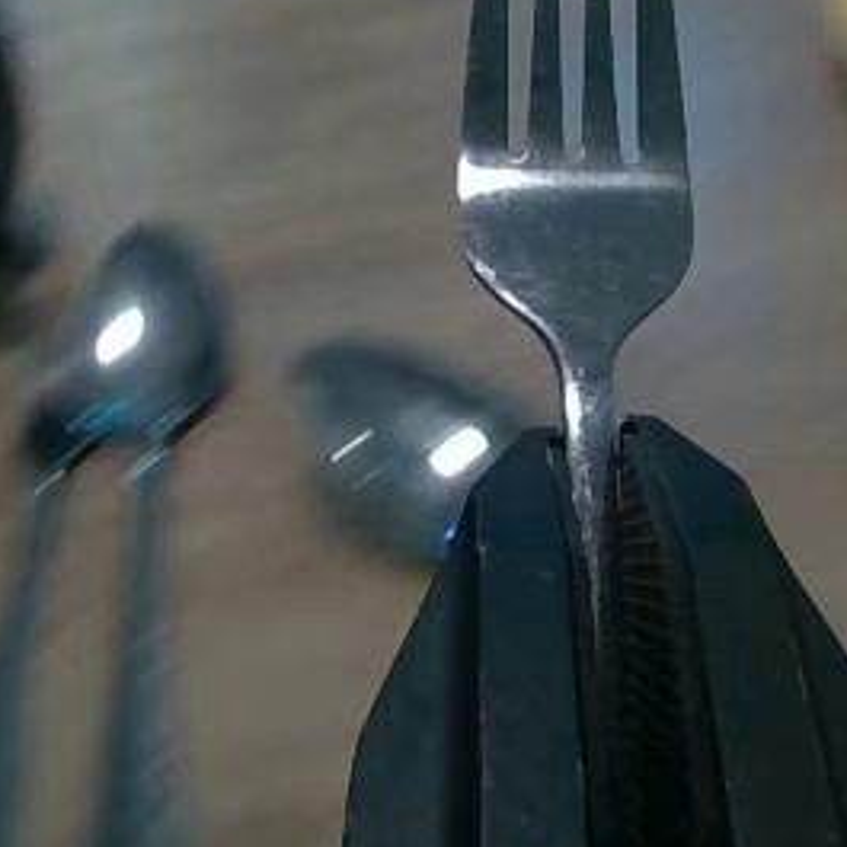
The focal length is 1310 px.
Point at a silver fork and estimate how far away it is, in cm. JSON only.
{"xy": [576, 234], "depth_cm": 12.3}
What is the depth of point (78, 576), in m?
0.24
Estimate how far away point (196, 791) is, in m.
0.19
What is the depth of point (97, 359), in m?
0.28
